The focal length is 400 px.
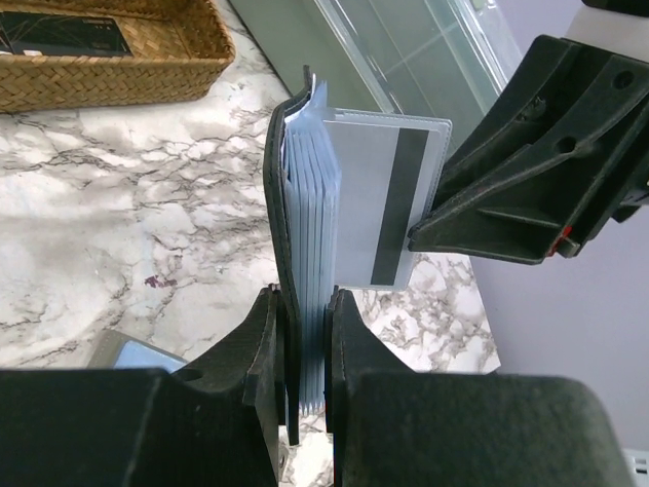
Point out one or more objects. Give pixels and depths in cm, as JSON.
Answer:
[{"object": "silvery credit card", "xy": [356, 193], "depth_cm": 18.2}, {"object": "holder", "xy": [276, 172], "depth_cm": 10.1}]

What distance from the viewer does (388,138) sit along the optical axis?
0.558 feet

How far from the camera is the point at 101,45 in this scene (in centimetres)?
33.2

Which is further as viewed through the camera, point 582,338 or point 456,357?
point 582,338

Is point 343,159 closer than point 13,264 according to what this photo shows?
Yes

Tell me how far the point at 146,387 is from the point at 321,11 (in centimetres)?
44.1

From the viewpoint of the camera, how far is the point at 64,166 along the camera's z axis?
0.29m

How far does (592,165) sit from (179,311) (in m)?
0.29

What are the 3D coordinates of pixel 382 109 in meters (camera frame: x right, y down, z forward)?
(0.061, -0.142, 0.426)

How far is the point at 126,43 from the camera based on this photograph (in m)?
0.35

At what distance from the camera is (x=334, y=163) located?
11.4 centimetres

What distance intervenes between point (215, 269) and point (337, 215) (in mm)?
266

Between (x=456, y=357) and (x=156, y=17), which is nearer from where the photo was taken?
(x=156, y=17)

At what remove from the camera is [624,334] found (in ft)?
2.02

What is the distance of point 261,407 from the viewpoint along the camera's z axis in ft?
0.23

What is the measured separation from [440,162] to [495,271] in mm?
628

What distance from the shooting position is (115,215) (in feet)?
1.00

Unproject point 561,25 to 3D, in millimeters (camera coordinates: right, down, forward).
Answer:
(397, -366, 668)
